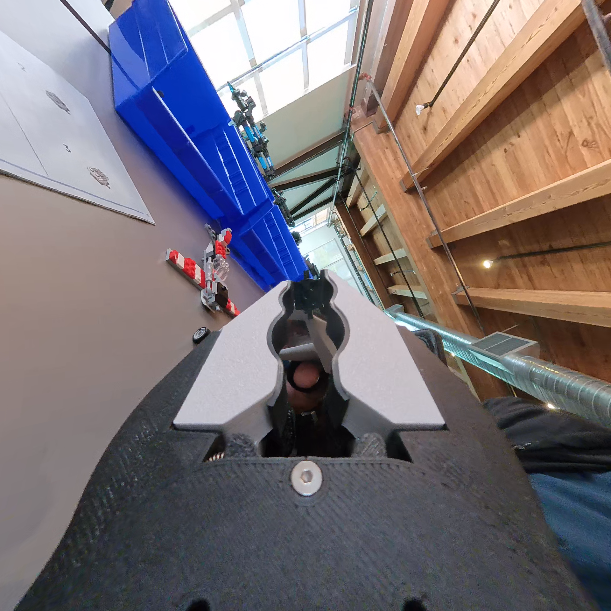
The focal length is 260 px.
I need to know which is nearer the camera, the point at 606,344 or the point at 145,283. -> The point at 145,283.
Quick check: how far is the point at 509,0 from the point at 606,344? Measure in meters. -> ~3.507 m.
Of the point at 156,144 and the point at 4,108, which one is farther from the camera? -> The point at 156,144.
From this vantage point, how far off is the point at 263,20? Measure in meters. -> ~2.698 m.
